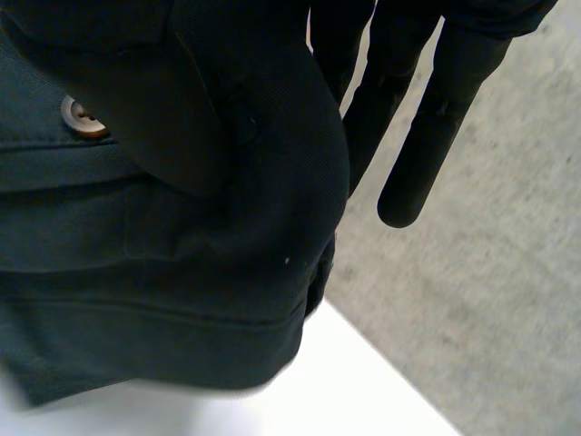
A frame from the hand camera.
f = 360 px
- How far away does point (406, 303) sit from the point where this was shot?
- 64.5 cm, roughly.
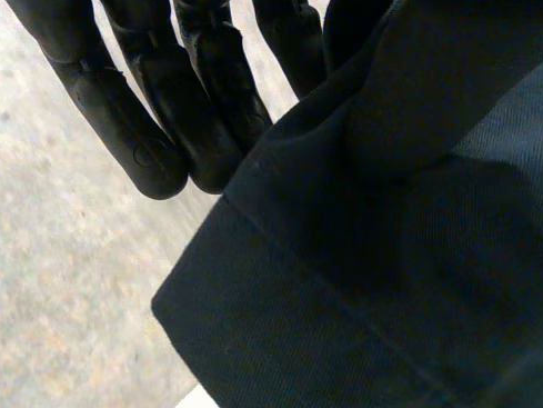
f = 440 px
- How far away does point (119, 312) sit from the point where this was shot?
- 64.1 cm, roughly.
